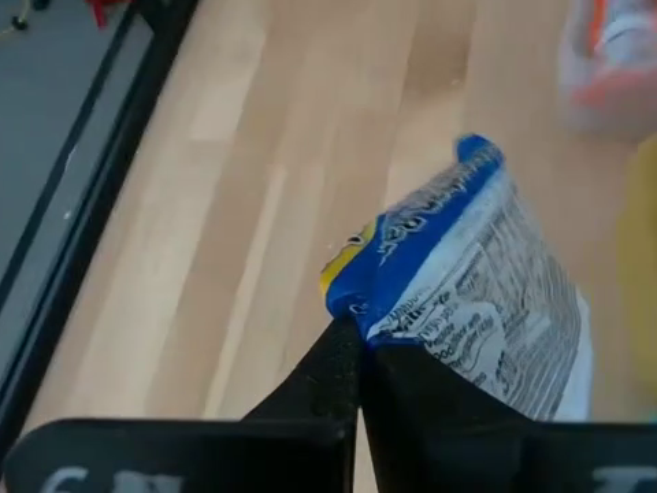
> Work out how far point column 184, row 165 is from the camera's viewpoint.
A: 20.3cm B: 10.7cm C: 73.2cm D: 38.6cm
D
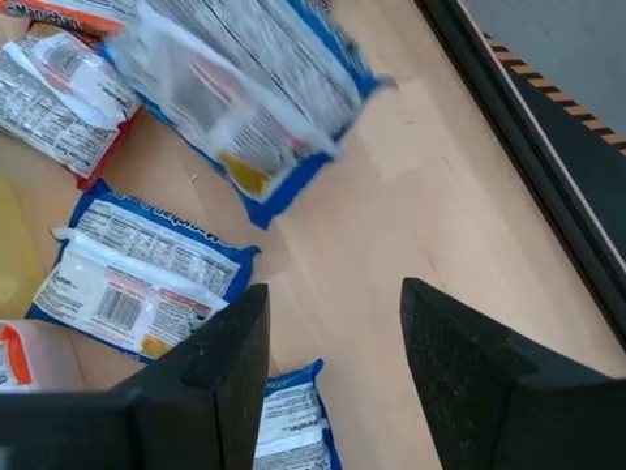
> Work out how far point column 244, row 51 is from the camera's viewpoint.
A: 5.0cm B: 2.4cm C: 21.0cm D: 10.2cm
C
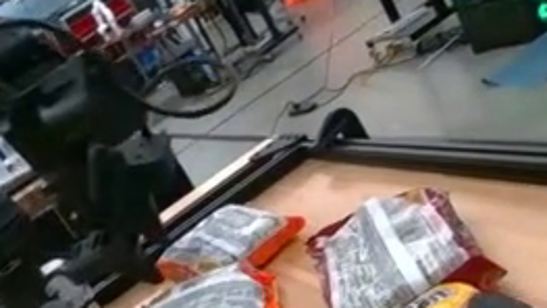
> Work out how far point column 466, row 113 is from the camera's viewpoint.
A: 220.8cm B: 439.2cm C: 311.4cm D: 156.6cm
C
